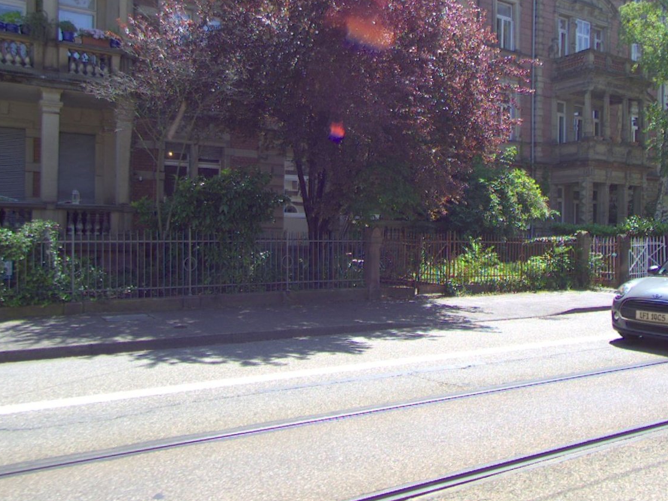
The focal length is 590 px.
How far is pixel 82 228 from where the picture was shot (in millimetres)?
13571

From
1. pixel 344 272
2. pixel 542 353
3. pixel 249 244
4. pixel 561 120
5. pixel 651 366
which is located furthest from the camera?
pixel 561 120

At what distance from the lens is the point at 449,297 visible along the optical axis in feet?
45.4

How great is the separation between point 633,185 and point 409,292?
17.2 metres

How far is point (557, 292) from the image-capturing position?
1520 cm

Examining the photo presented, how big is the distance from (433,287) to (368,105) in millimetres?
5622

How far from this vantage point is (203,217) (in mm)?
10874

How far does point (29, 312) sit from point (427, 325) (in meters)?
6.69

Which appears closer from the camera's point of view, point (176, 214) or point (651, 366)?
point (651, 366)

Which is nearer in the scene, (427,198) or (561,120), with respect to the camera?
(427,198)

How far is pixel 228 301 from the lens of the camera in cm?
1145

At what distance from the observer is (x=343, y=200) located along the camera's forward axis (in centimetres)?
1477

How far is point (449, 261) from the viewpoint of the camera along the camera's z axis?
14.7m

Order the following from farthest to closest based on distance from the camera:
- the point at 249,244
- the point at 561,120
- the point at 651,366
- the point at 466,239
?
the point at 561,120 > the point at 466,239 > the point at 249,244 > the point at 651,366

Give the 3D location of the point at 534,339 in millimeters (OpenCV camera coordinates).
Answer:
(2909, 1244, 8817)

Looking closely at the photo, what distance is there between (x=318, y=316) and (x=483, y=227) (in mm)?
9350

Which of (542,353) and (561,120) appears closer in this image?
(542,353)

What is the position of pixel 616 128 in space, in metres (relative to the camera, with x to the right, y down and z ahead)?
(11.99, -5.02, 25.59)

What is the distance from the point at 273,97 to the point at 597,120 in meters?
18.9

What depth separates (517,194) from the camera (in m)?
19.2

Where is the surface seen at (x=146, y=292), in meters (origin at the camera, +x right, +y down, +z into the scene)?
(-3.48, 0.76, 10.78)

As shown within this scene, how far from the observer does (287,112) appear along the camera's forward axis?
1126cm

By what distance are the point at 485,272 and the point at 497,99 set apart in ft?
15.2
